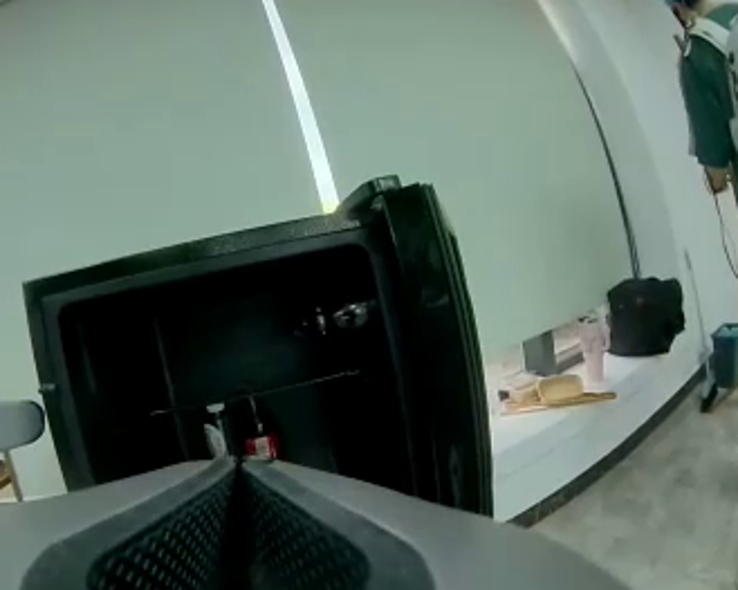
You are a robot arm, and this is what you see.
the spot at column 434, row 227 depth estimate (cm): 29.4
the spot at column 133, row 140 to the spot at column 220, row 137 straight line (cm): 29.4
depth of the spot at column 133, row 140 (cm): 84.1
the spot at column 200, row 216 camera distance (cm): 92.6
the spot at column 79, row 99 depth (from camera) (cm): 75.9
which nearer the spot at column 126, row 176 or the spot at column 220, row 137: spot at column 126, row 176
